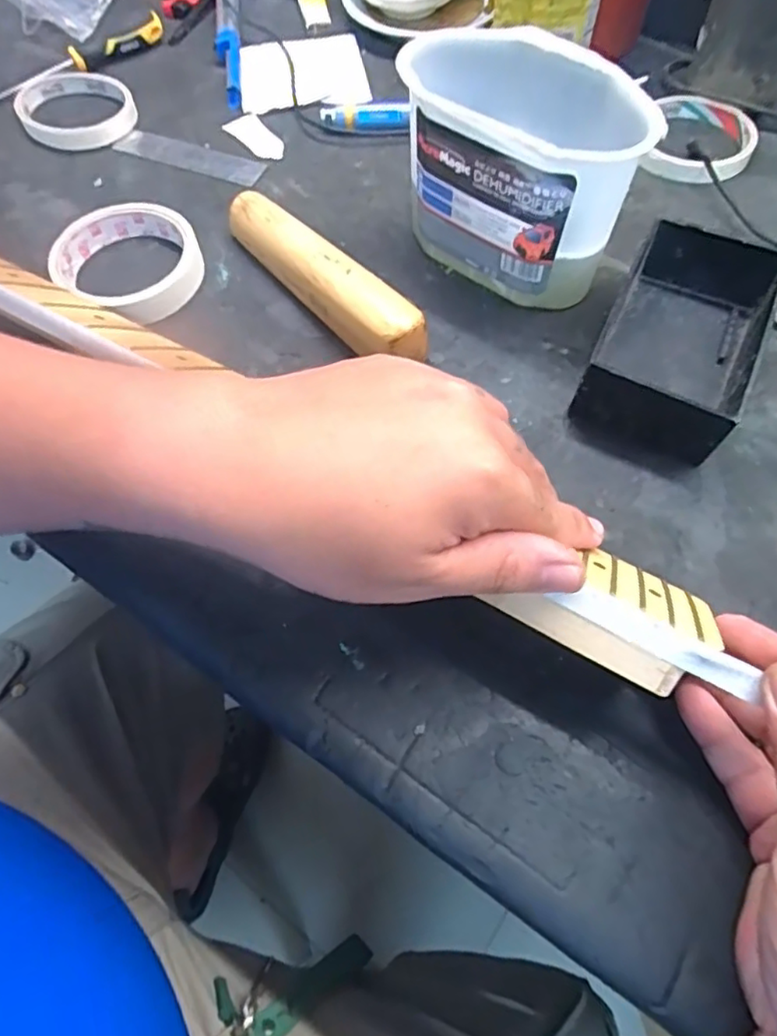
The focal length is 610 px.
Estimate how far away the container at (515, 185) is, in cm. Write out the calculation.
Edges: (531, 27), (531, 308)
Physical span: about 16.1 cm
Span in pixels = 308 - 27 = 281 px
Depth = focal length * physical span / span in pixels = 610 * 16.1 / 281 = 35.0 cm
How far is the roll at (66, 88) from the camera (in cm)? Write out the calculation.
Edges: (14, 111), (138, 112)
Physical span: about 9.4 cm
Span in pixels = sqrt((138 - 14)^2 + (112 - 111)^2) = 124 px
Depth = focal length * physical span / span in pixels = 610 * 9.4 / 124 = 46.2 cm
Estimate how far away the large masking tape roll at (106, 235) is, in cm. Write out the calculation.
Edges: (47, 265), (205, 265)
Physical span: about 10.0 cm
Span in pixels = 205 - 47 = 158 px
Depth = focal length * physical span / span in pixels = 610 * 10.0 / 158 = 38.6 cm
